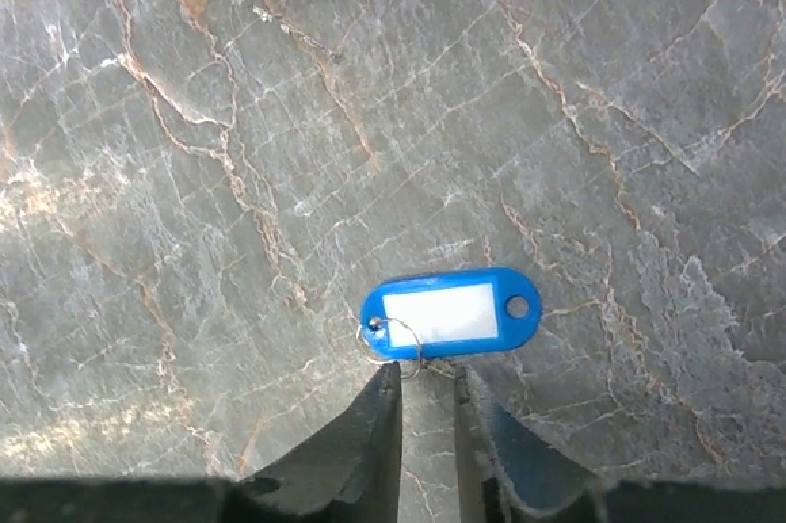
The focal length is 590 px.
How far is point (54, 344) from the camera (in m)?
0.19
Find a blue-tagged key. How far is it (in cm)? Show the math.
Pixel: (450, 313)
Opposite edges: (362, 324), (539, 304)
Apparent size = √((539 − 362)² + (324 − 304)²) = 178 px
Actual size ≈ 4.8 cm
Depth = focal length × actual size ÷ apparent size = 590 × 4.8 ÷ 178 = 15.9 cm
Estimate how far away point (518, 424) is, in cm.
10.3
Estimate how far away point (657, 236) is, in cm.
14.5
